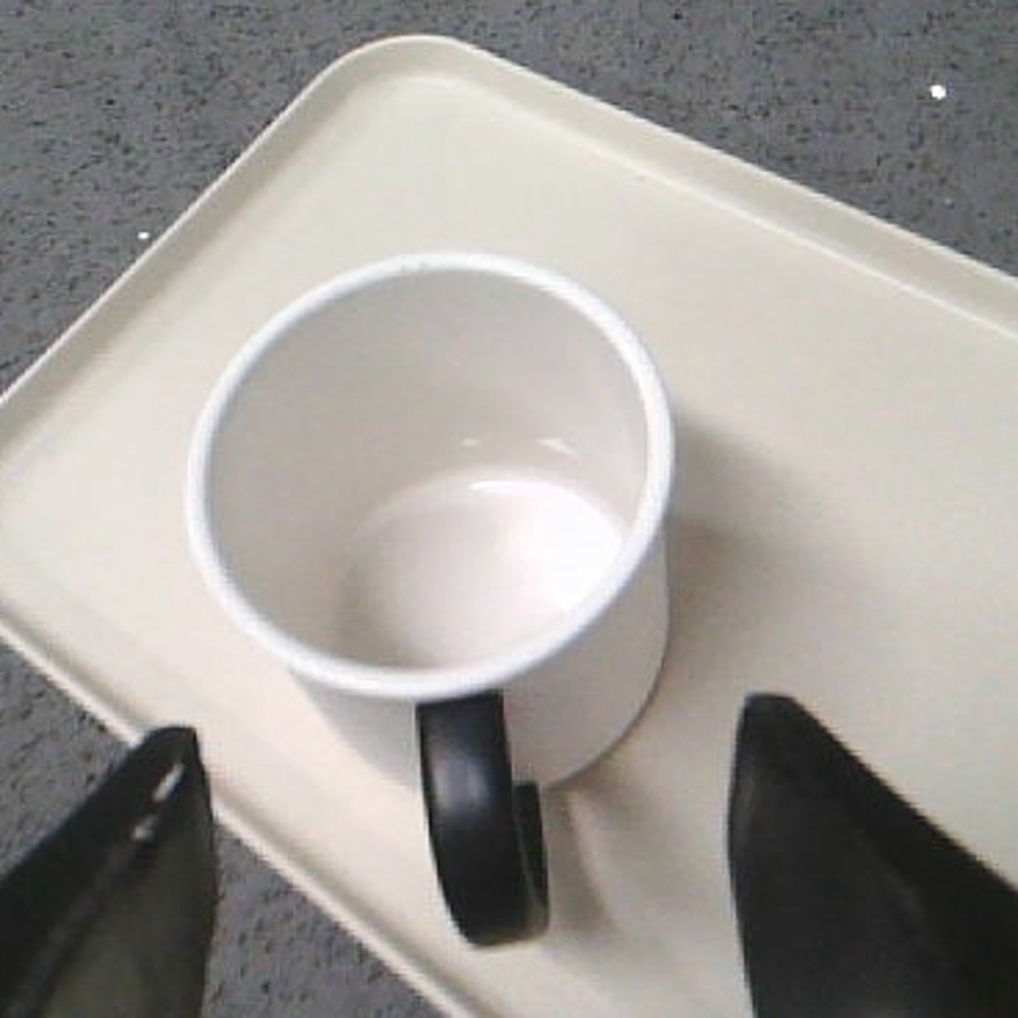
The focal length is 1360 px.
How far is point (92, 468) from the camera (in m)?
0.377
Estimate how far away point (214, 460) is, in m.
0.269
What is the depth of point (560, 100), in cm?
40.7
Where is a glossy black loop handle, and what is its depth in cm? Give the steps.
Position in the image: (488, 847)
Edges: (467, 697), (502, 941)
Span in the image = sqrt((502 - 467)^2 + (941 - 697)^2) = 246 px
True span ≈ 4.6 cm
Depth = focal length * true span / span in the image = 1360 * 4.6 / 246 = 25.4 cm
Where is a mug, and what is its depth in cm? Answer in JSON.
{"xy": [427, 488], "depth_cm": 35.2}
